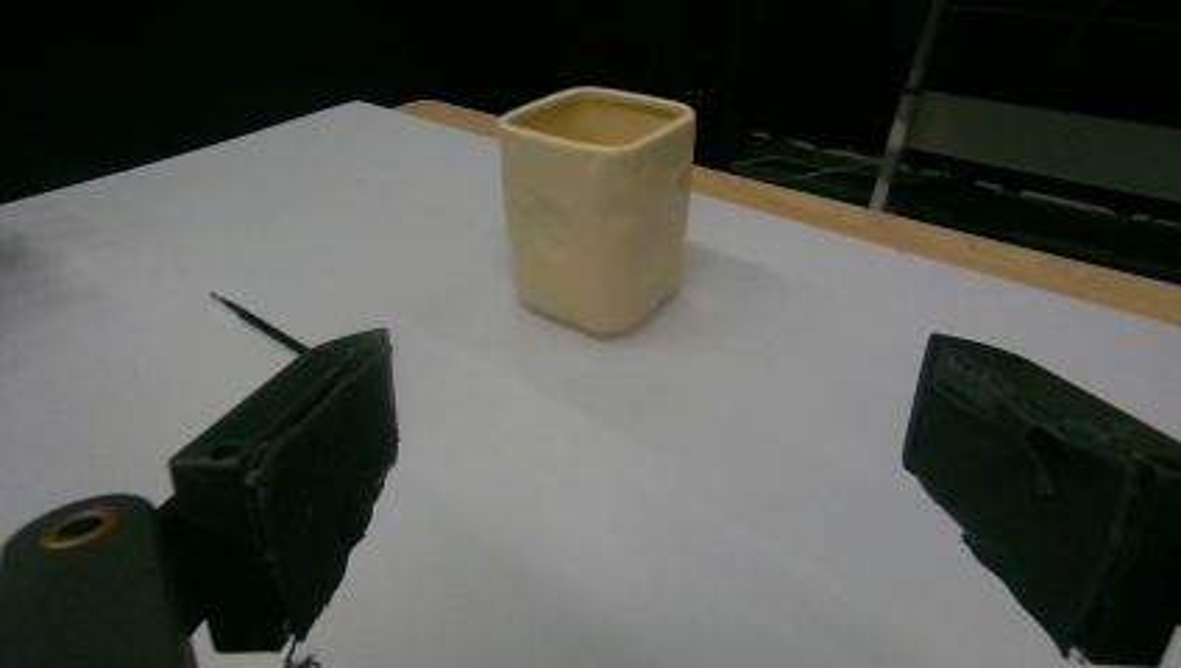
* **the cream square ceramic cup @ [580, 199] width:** 9.9cm
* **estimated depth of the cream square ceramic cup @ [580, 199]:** 28.7cm
